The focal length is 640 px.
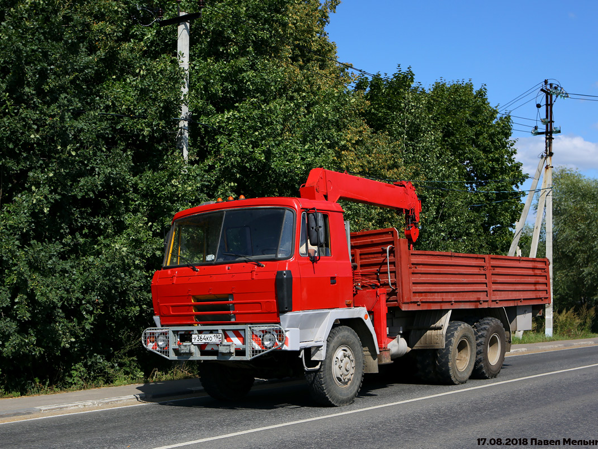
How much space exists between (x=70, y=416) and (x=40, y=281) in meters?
2.81

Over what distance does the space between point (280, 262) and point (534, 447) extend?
12.7 feet

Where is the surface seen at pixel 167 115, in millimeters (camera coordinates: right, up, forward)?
(-2977, 2469, 14341)

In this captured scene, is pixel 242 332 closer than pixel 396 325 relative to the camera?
Yes

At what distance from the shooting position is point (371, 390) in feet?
37.9

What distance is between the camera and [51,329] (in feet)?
38.6

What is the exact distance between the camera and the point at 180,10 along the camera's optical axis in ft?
49.1

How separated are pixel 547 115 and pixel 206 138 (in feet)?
64.5

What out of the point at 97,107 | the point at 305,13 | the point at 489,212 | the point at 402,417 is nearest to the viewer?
the point at 402,417

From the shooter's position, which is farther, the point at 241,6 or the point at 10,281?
the point at 241,6

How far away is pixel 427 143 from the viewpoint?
29350 mm

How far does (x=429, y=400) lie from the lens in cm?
991

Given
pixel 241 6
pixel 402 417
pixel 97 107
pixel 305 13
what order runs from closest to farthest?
pixel 402 417
pixel 97 107
pixel 241 6
pixel 305 13

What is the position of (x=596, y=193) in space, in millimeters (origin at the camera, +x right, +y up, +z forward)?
(17784, 1835, 38174)

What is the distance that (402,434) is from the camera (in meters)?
7.30

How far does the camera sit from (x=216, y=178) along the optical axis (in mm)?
14988

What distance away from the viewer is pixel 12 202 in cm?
1303

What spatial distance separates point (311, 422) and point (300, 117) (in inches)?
386

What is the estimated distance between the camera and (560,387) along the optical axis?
11326 mm

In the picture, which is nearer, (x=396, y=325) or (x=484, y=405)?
(x=484, y=405)

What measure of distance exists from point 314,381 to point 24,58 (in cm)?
820

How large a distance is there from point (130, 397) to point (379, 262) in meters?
4.89

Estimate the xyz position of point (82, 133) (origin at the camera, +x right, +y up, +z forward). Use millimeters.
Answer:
(-4263, 1786, 12482)
